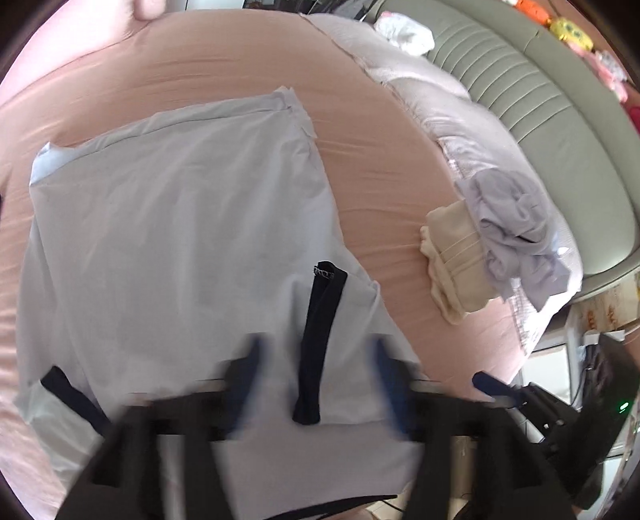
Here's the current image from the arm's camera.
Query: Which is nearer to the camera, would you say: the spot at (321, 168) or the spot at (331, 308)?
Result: the spot at (331, 308)
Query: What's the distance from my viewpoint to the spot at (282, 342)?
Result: approximately 6.7 inches
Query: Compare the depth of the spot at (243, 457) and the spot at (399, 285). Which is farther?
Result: the spot at (399, 285)
